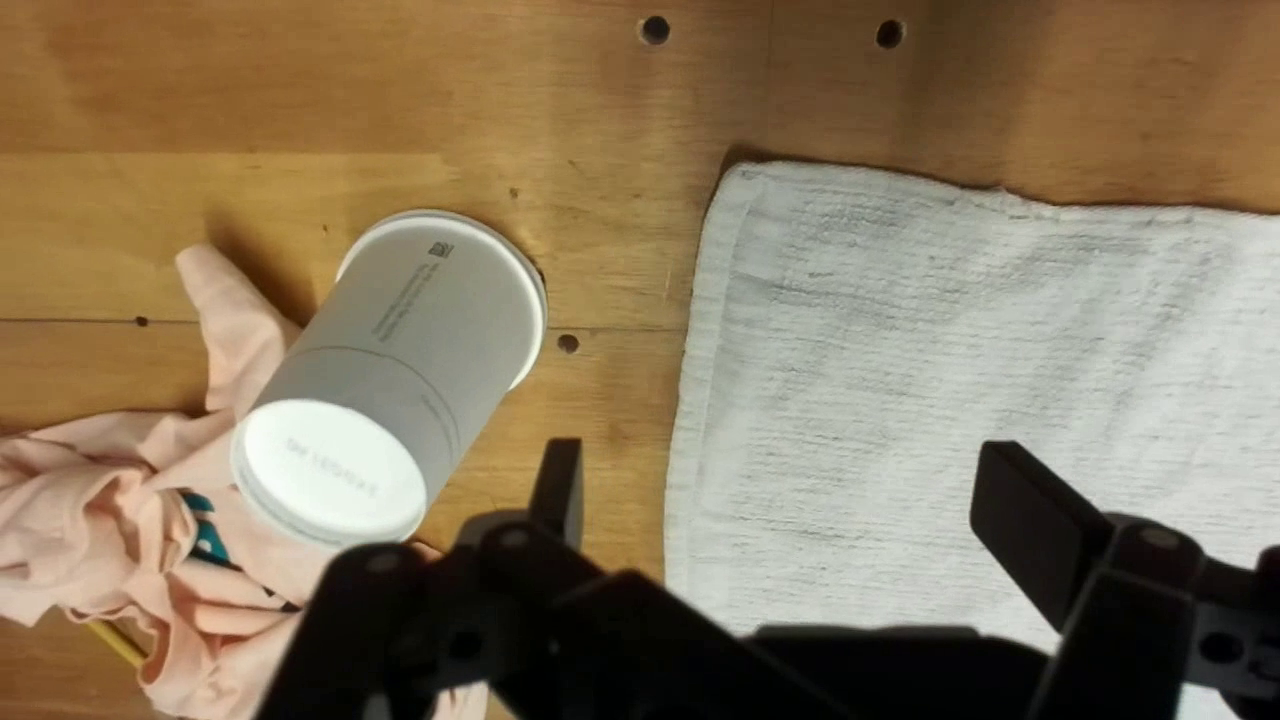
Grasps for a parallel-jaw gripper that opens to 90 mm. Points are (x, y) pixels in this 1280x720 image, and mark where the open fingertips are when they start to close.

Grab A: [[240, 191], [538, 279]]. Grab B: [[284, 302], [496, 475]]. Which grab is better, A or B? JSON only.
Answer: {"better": "B", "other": "misses"}

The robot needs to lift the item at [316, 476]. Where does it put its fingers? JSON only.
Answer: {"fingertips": [[262, 328], [487, 470]]}

